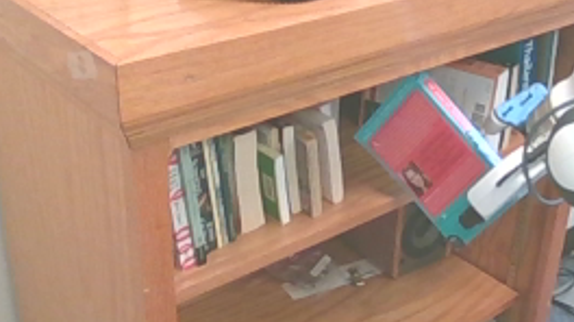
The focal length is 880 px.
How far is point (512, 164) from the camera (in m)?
0.926
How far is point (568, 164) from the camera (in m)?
0.800
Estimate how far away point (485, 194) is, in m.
0.944
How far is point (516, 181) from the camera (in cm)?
92.2
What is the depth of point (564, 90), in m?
0.923
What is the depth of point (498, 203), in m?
0.938
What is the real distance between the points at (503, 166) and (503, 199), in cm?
3.5
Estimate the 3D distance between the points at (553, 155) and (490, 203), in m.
0.141
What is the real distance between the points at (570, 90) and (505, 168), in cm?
10.5
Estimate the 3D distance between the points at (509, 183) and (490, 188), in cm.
2.3
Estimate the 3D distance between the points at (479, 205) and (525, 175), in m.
0.062
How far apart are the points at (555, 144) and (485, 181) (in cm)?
13.6
